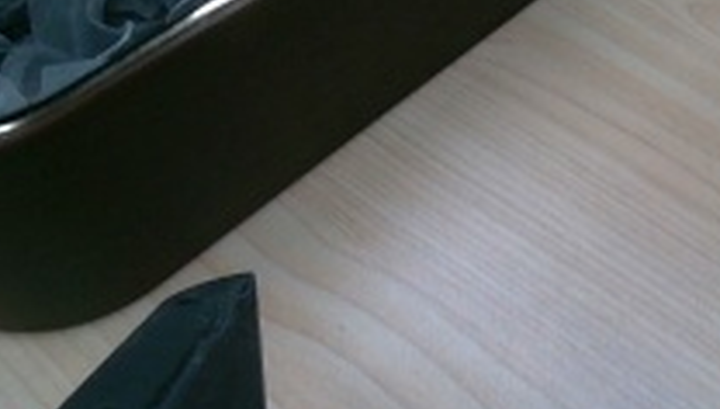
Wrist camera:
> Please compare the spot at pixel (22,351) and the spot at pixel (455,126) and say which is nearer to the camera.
The spot at pixel (22,351).
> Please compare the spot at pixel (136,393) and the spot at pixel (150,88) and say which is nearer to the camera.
The spot at pixel (136,393).
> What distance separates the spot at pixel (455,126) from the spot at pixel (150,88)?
0.099 m.
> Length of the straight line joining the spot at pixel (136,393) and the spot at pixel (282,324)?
0.123 m.
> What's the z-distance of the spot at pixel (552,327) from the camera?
0.187 m.
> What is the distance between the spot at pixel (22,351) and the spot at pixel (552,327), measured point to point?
0.133 m.
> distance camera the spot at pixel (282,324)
0.194 m.
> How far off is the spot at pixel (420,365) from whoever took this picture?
0.184 m.
